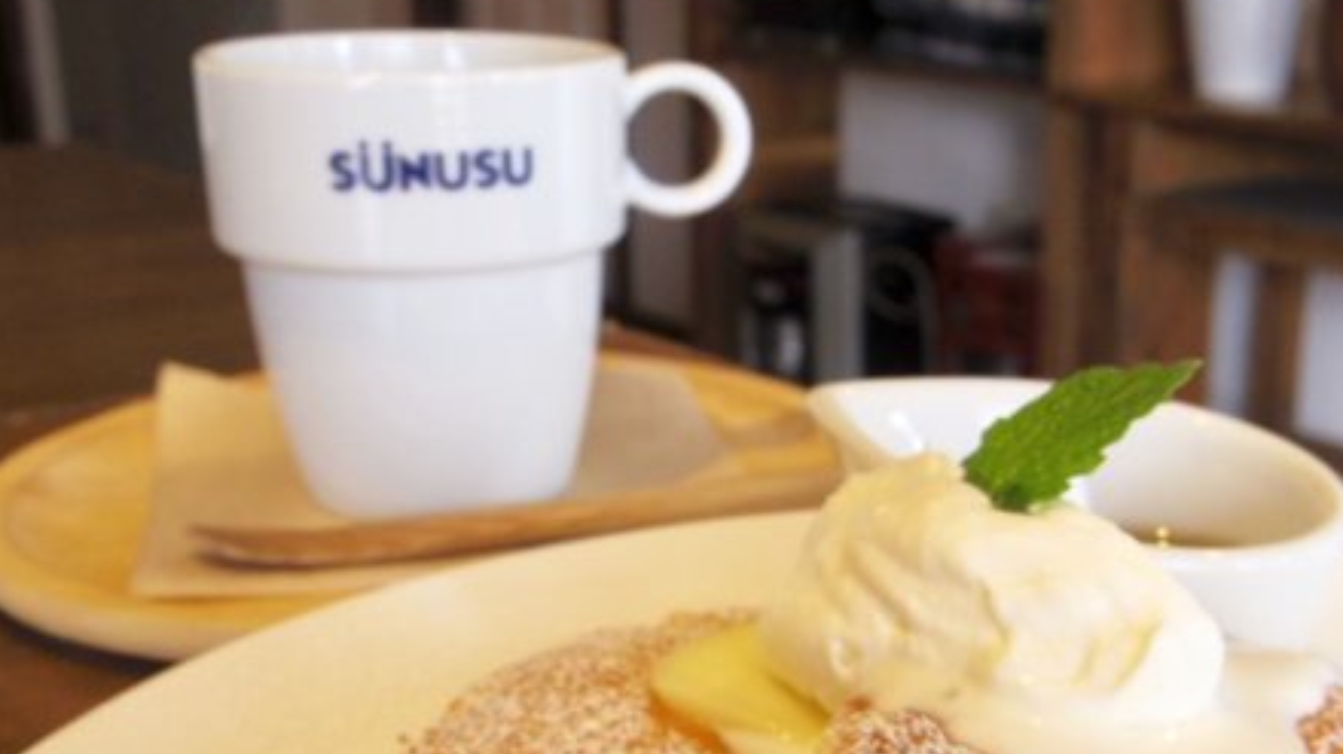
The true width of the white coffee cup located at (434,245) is 8.4 cm.
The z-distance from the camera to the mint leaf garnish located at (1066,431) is 35.8 cm.
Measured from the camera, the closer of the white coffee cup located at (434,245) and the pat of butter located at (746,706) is the pat of butter.
